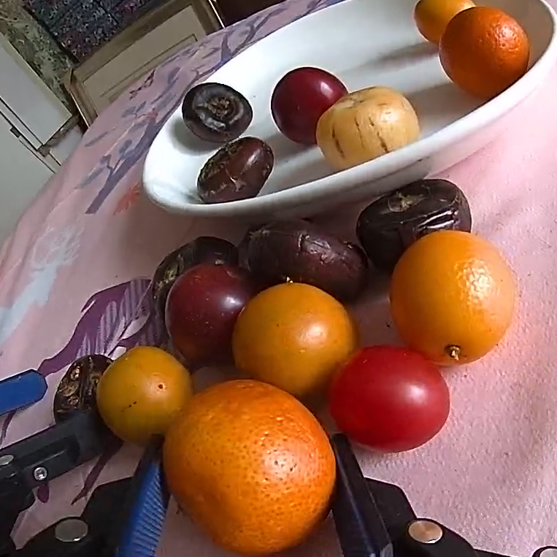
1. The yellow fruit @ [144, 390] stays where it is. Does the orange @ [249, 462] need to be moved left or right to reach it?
left
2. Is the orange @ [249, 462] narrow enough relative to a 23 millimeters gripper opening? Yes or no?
No.
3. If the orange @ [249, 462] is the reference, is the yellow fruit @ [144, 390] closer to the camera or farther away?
farther
